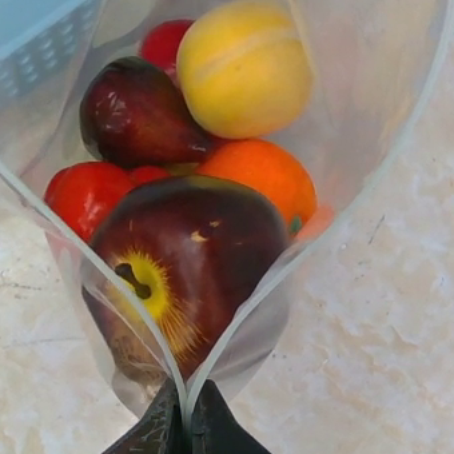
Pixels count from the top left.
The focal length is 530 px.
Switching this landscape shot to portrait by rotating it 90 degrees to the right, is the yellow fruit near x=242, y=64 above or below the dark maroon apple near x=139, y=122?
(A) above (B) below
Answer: B
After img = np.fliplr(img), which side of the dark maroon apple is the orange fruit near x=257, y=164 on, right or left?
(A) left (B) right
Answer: A
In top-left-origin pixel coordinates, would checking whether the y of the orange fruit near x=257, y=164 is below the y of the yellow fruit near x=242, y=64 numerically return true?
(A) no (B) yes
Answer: A
